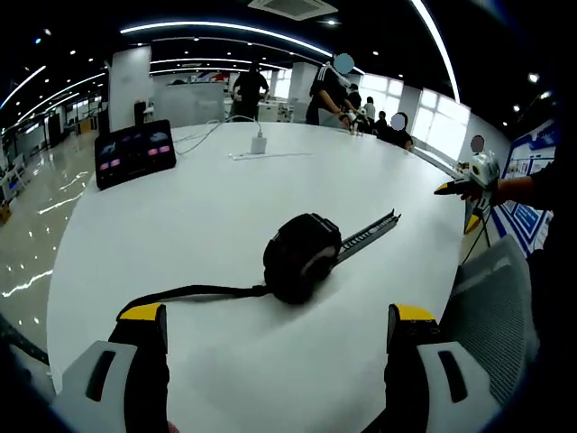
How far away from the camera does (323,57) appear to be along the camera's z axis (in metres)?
3.825

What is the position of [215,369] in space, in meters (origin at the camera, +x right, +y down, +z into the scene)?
(-0.062, 0.136, 0.126)

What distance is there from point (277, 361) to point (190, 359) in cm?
8.3

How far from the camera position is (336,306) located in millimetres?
207

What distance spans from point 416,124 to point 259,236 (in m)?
5.889

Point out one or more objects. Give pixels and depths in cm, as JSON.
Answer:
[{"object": "case", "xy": [299, 257], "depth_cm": 16.5}]

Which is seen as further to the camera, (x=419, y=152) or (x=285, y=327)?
(x=419, y=152)

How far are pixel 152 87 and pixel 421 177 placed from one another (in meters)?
5.081

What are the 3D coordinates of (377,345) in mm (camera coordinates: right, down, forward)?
(108, 145, 166)

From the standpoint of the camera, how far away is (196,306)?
0.573 ft

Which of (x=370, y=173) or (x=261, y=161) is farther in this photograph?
(x=370, y=173)

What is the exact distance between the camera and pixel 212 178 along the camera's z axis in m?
0.411

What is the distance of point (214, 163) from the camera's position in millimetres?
480

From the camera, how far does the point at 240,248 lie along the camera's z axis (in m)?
0.258

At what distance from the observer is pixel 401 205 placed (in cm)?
46.3

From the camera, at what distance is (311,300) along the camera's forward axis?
0.207 m

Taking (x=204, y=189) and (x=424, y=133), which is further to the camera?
(x=424, y=133)

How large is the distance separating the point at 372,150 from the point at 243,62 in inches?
240.72
